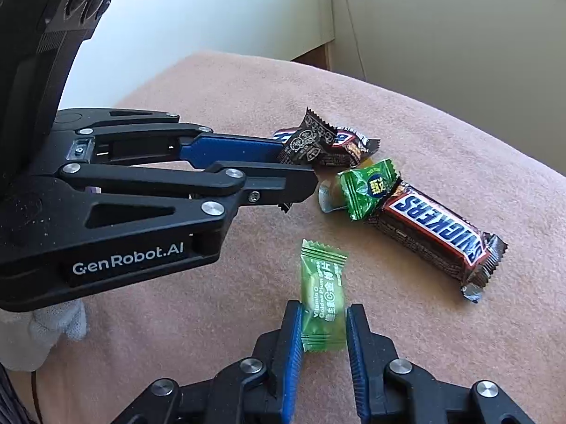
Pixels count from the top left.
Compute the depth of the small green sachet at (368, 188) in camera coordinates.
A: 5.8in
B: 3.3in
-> A
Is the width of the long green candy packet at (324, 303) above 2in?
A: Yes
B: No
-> B
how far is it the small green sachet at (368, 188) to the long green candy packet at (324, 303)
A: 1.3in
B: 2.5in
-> B
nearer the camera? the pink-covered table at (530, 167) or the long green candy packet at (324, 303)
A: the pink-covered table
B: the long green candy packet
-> B
